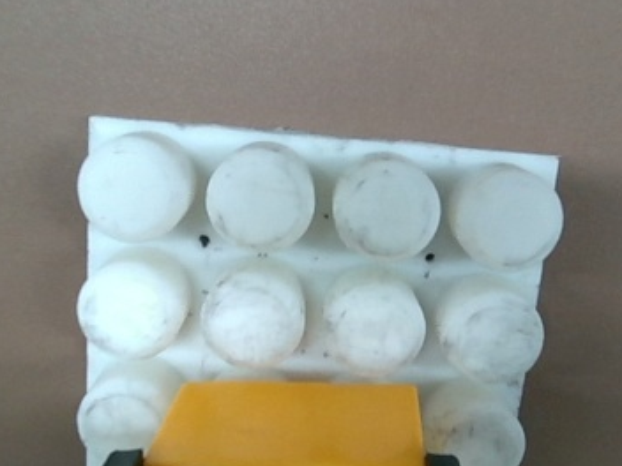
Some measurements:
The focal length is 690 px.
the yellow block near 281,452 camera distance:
14.8 cm
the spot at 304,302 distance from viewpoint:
18.8 cm
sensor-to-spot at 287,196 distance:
16.9 cm
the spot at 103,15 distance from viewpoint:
18.2 cm
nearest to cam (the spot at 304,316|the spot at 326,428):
The spot at 326,428
